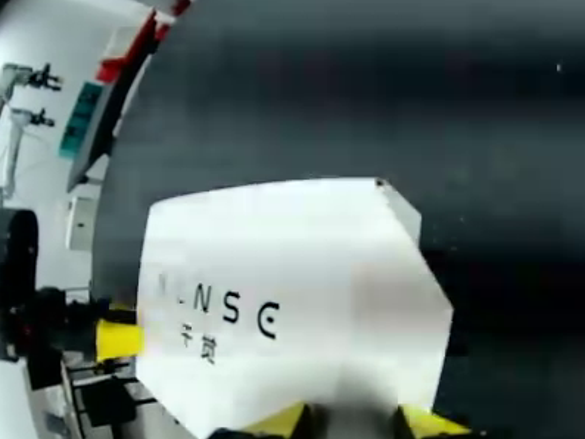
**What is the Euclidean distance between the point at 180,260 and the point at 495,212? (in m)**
0.175

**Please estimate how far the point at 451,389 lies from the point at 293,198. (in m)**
0.108

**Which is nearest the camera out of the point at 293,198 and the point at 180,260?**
point at 293,198

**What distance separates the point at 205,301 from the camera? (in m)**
0.160

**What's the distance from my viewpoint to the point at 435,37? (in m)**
0.150

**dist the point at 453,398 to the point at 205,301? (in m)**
0.134

